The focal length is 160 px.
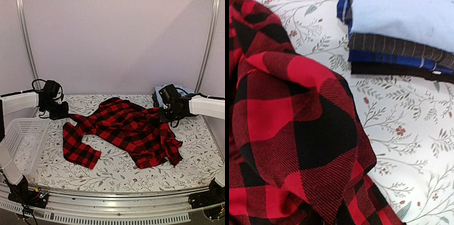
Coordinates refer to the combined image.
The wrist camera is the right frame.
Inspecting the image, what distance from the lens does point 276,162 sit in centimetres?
9.6

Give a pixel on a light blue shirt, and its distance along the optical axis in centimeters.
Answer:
[411,19], 12.4 centimeters

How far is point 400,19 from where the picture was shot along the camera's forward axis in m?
0.12

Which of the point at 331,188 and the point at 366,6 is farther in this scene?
the point at 366,6

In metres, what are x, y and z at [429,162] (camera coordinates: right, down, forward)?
(0.133, 0.074, 0.208)

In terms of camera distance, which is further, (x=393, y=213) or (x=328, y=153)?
(x=393, y=213)

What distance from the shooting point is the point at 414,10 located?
4.84 inches

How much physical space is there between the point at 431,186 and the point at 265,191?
0.23m

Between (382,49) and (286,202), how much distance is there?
20.2cm

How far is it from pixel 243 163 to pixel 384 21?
0.21 m

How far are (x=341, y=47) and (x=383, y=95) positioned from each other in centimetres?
9.3

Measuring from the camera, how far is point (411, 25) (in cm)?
12.6

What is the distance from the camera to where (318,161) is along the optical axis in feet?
0.28

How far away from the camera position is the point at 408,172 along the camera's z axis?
201 mm

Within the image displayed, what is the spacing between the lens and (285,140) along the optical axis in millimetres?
100

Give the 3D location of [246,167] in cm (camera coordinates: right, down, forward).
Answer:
(-10.9, 6.5, 15.4)

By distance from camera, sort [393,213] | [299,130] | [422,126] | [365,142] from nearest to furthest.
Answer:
[299,130] < [365,142] < [393,213] < [422,126]

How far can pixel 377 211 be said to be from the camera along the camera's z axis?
17.4cm
